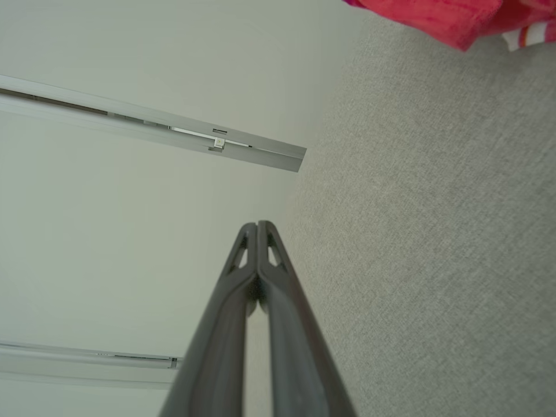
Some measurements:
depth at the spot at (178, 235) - 0.875 m
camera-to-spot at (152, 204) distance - 0.803 m
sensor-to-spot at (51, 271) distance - 0.887 m
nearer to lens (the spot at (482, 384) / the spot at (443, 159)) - the spot at (482, 384)
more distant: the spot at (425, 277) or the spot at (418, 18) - the spot at (425, 277)
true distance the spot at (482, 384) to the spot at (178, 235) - 0.837 m
